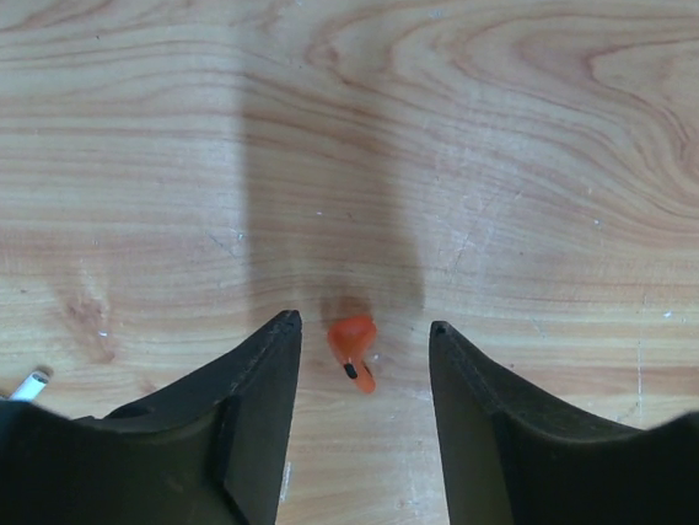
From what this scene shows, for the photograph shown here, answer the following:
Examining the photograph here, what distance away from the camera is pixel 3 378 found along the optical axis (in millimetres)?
167

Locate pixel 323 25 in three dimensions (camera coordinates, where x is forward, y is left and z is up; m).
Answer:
(0.125, 0.007, 0.061)

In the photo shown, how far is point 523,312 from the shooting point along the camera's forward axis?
16.4cm

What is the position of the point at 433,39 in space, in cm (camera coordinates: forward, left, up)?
(12.7, -2.2, 5.9)

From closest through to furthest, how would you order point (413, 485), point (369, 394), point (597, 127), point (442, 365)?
point (442, 365)
point (597, 127)
point (369, 394)
point (413, 485)

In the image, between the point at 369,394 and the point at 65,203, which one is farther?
the point at 369,394

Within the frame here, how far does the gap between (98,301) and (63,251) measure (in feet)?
0.06

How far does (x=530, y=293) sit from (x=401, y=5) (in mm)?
98

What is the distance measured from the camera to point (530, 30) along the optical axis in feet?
0.41

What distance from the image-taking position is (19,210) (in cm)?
14.3

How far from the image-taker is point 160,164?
138 millimetres

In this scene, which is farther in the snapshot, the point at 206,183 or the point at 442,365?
the point at 206,183

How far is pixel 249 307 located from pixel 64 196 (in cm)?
6.3

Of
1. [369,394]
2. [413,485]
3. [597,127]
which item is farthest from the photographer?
[413,485]

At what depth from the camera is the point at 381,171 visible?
0.14m

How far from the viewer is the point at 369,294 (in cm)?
15.8

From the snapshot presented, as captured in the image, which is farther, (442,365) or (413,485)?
(413,485)

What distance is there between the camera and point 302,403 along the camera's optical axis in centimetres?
17.7

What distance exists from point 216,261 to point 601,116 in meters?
0.12

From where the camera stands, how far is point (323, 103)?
13.3cm

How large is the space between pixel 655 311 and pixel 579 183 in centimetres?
6.0

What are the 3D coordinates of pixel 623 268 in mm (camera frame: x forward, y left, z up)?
(158, -92, -2)
